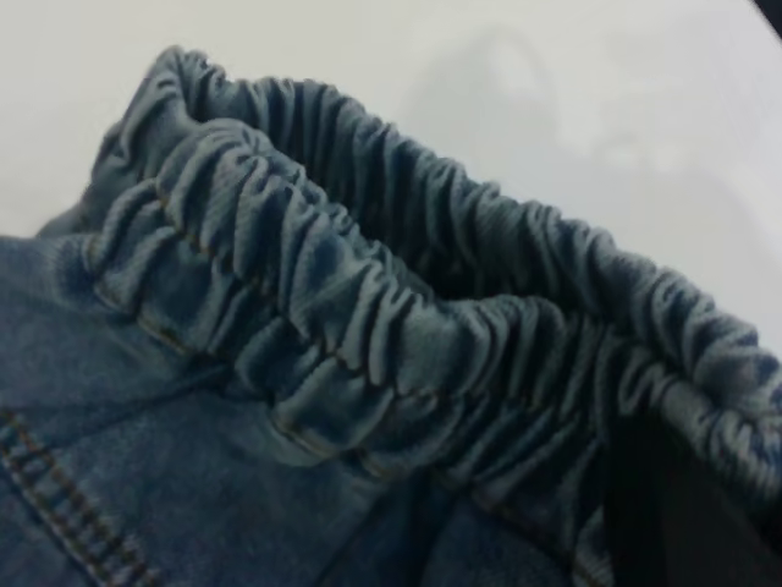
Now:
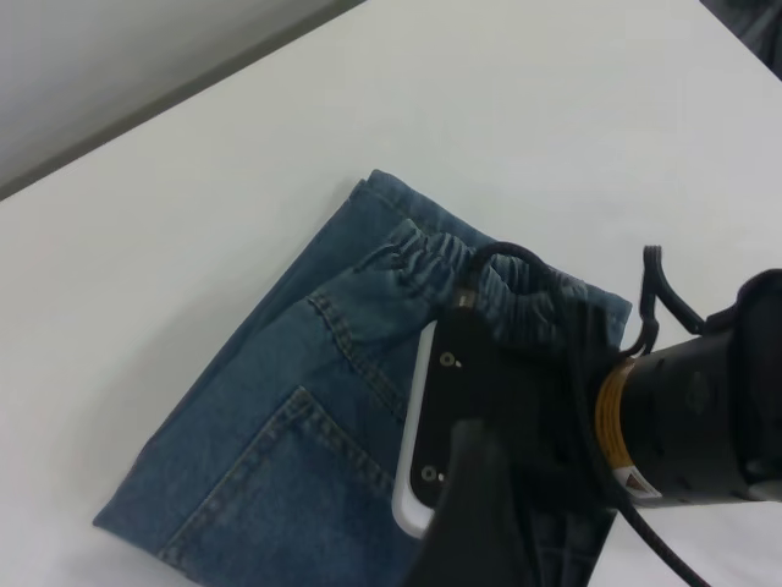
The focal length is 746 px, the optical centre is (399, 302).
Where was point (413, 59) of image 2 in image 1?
out of view
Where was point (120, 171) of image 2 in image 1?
out of view
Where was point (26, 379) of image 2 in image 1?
out of view
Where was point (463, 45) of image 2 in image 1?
out of view
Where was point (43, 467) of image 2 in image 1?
out of view
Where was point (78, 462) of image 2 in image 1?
out of view
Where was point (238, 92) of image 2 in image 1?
out of view
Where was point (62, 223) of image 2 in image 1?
out of view
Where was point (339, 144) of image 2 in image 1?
out of view
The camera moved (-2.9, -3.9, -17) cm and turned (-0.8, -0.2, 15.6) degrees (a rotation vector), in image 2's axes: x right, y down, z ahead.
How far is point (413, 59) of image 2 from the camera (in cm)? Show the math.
Same point in image 1: out of view, so can't triangulate
Estimated depth ≈ 52.2 cm
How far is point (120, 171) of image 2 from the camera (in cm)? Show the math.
Same point in image 1: out of view, so can't triangulate
Estimated depth ≈ 43.0 cm
